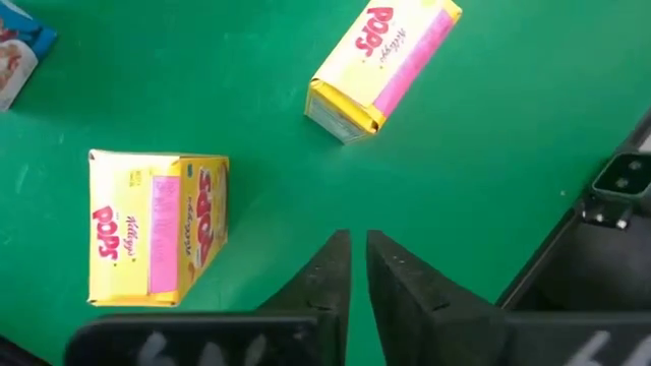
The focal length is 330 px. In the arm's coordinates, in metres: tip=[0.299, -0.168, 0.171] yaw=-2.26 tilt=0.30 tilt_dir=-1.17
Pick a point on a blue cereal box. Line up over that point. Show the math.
Blue cereal box: at (27, 37)
Spot straight below the gripper: (312, 191)
Gap right in the image ≈ -0.197 m
Gap up in the image ≈ 0.114 m
Image right, in the arm's axes = (cos(yaw), sin(yaw)) = (cos(-2.26), sin(-2.26)) = (-0.636, -0.772)
Image up, in the arm's axes = (-sin(yaw), cos(yaw)) = (0.772, -0.636)
Move = gap right × image right + gap up × image up = -0.197 × (-0.636, -0.772) + 0.114 × (0.772, -0.636) = (0.213, 0.080) m
Goal = tip + move = (0.299, -0.168) + (0.213, 0.080) = (0.512, -0.088) m
Length of the move = √(0.213² + 0.080²) = 0.228 m
Lined up before moving (within 0.02 m)? 0.228 ≥ 0.02, so no
